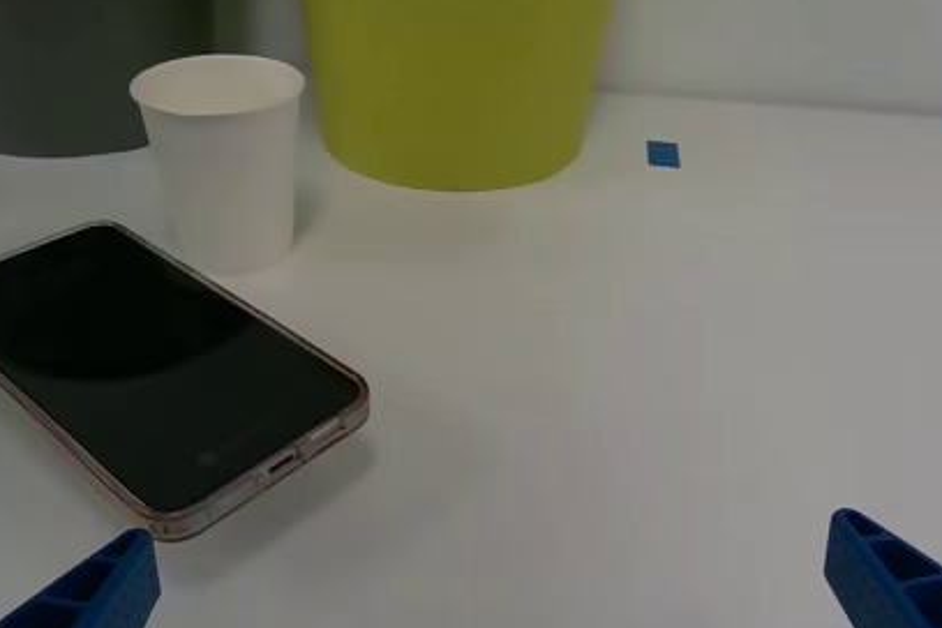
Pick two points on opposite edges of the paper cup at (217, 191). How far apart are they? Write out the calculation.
Real span: about 9.8 cm
Opposite edges: (217, 56), (217, 271)
Span in the image = 271 - 56 = 215 px
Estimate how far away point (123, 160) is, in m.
0.507
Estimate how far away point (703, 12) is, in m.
0.609
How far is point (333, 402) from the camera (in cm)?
28.0
